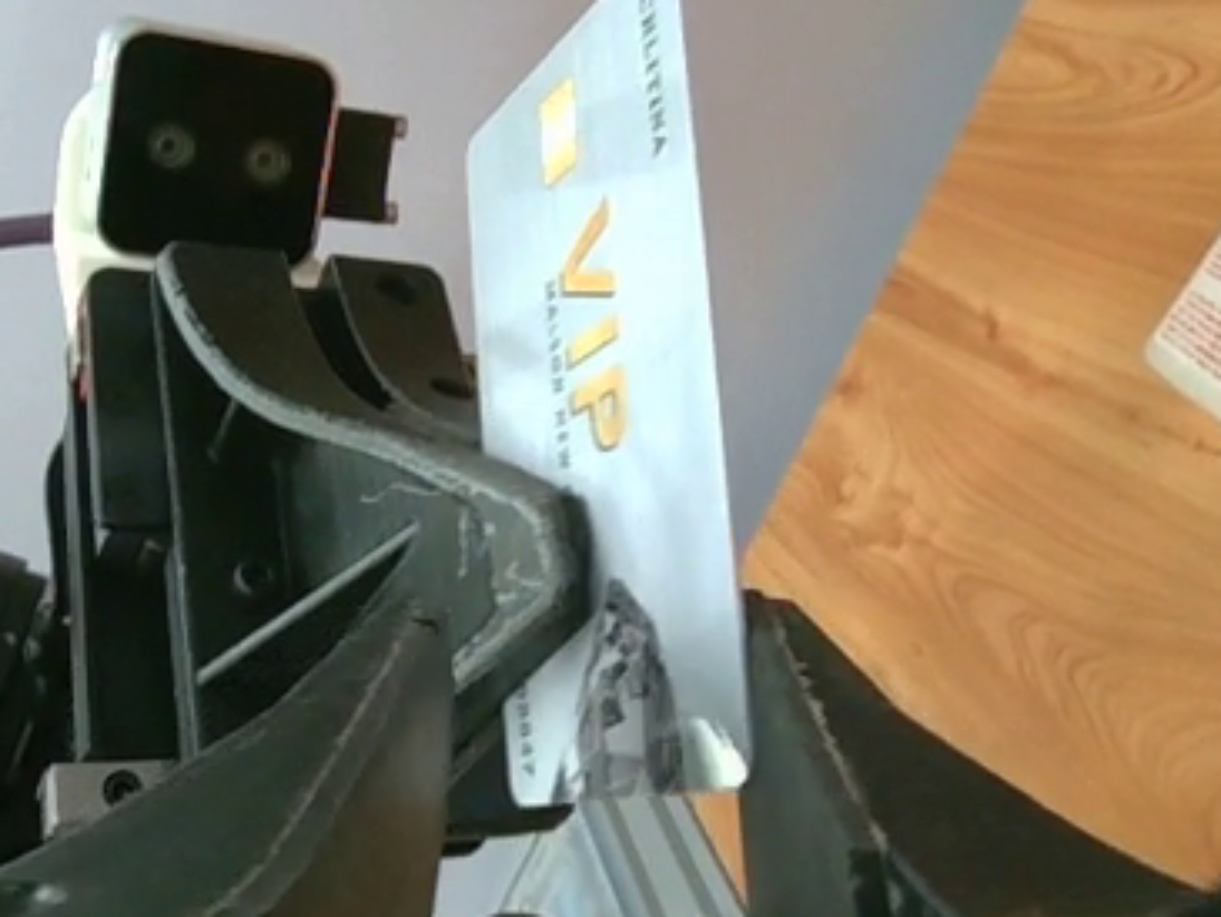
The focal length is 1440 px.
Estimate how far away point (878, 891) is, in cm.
7.6
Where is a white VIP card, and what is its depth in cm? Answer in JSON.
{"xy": [597, 359], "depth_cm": 15.4}
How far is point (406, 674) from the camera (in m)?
0.120
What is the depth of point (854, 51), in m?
0.711
